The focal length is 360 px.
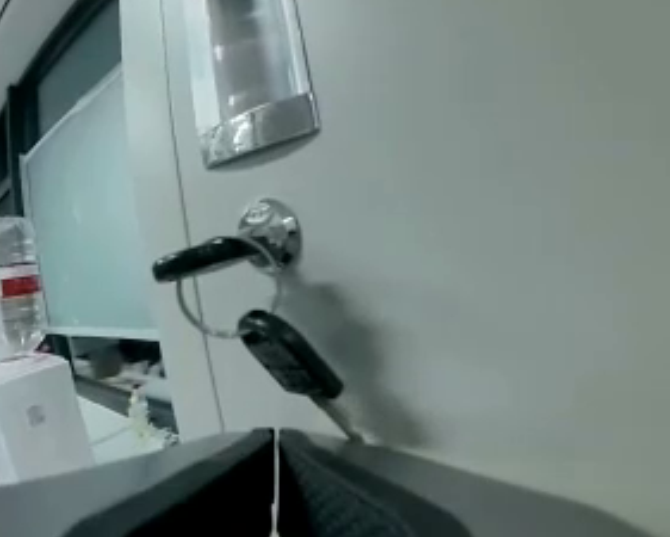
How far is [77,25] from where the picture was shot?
1.57 meters

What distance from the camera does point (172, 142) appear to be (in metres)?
0.13

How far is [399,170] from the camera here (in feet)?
0.31

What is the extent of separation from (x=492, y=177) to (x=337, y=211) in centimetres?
4.3

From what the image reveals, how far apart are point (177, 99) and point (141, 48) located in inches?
1.64

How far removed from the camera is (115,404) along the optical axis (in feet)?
5.21

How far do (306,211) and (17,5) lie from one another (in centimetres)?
266.9

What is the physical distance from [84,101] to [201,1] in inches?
82.26

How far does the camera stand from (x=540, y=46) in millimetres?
73

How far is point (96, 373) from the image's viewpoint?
1.96 metres

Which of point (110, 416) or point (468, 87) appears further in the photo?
point (110, 416)

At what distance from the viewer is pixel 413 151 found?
0.300ft

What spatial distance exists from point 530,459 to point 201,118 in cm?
15.1

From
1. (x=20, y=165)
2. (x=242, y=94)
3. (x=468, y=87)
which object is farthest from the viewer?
(x=20, y=165)

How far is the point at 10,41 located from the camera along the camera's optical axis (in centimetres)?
156.1

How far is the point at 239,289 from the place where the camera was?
0.13 meters

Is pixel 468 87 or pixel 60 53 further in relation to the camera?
pixel 60 53

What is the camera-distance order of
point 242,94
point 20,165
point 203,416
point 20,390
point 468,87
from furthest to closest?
point 20,165 > point 20,390 > point 203,416 > point 242,94 > point 468,87

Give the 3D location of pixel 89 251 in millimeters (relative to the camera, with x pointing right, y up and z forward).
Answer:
(-1304, 81, 1653)

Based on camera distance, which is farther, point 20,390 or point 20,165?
point 20,165

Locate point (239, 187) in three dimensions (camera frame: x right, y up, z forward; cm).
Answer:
(-3.2, 2.8, 11.9)

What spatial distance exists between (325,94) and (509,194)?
0.186 ft

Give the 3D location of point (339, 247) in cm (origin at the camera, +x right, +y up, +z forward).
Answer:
(0.1, 0.6, 10.6)
